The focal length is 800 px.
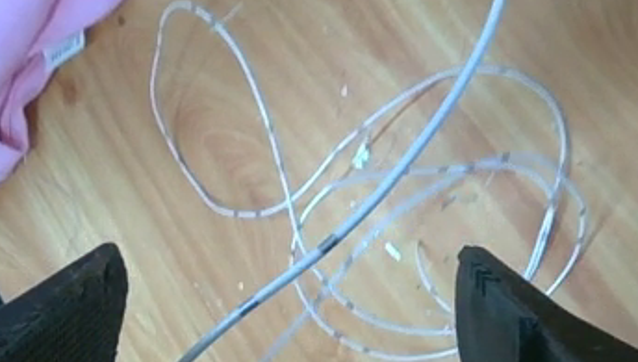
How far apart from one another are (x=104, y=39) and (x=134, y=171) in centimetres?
7.0

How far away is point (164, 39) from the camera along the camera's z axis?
388 mm

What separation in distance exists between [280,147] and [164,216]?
0.075 metres

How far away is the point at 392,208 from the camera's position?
0.333 m

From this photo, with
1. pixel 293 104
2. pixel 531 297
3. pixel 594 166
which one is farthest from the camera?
pixel 293 104

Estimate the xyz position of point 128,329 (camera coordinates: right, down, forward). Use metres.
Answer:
(-0.096, 0.075, 0.407)

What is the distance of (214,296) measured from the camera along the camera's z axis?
38.0 centimetres

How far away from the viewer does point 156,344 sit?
398mm

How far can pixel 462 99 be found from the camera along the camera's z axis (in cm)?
31.6

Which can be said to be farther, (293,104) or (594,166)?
(293,104)

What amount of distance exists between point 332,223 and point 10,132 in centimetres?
19.7

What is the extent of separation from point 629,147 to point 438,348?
11.0cm

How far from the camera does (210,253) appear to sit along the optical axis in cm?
38.0

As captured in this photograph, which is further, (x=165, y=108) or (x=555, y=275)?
(x=165, y=108)

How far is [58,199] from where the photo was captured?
42.7 cm

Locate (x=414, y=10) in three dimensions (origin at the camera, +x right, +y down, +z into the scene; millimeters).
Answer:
(39, -70, 324)

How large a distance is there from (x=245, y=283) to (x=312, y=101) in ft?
0.296

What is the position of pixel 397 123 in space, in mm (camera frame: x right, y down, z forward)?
(33, -24, 330)

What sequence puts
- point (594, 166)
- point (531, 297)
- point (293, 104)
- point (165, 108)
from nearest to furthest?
point (531, 297) → point (594, 166) → point (293, 104) → point (165, 108)

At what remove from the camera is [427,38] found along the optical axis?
1.058 feet

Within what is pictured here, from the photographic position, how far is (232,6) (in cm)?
36.8

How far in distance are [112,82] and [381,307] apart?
0.590 feet
